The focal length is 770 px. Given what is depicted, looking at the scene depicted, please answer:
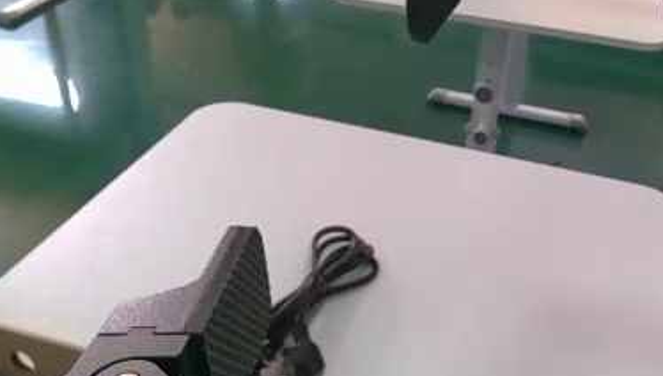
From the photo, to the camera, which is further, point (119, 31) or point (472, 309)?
point (119, 31)

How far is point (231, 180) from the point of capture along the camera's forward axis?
87.5 cm

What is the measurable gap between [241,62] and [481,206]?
2246 millimetres

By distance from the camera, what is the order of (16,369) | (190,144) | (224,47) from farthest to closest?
(224,47)
(190,144)
(16,369)

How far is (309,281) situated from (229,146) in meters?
0.286

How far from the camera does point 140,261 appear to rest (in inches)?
29.64

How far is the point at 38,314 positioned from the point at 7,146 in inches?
75.74

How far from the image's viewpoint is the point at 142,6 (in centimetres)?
342.0

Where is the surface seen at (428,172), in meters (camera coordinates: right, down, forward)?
(0.113, -0.017, 0.879)

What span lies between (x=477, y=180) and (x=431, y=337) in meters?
0.266

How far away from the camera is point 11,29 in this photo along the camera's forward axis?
3207 millimetres

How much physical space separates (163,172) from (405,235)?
28.4cm

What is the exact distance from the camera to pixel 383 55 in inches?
118.60

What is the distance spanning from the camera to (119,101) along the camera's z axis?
2713mm

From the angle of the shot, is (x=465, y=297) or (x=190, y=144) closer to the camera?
(x=465, y=297)

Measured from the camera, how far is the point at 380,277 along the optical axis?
0.727 m

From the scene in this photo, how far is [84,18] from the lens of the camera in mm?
3314

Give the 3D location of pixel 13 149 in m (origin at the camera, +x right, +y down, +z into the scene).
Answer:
(-0.925, -0.112, 2.460)

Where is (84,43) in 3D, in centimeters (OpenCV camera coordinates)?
(-91.1, -54.4, 309.2)

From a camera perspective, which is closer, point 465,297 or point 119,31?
point 465,297

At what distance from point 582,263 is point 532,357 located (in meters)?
0.148

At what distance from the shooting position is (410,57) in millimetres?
3016

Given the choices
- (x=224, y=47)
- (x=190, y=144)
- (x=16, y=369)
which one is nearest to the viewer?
(x=16, y=369)
